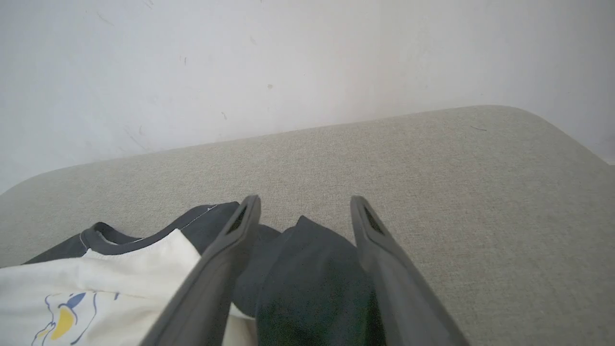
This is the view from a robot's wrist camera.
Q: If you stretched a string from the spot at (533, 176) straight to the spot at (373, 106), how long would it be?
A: 0.319 m.
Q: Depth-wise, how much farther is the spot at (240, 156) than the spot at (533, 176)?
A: 0.126 m.
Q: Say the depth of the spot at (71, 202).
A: 0.355 m.
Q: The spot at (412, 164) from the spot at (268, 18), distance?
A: 0.347 m.
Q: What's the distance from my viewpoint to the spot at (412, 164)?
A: 0.285 m.
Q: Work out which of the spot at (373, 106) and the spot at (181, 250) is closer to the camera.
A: The spot at (181, 250).
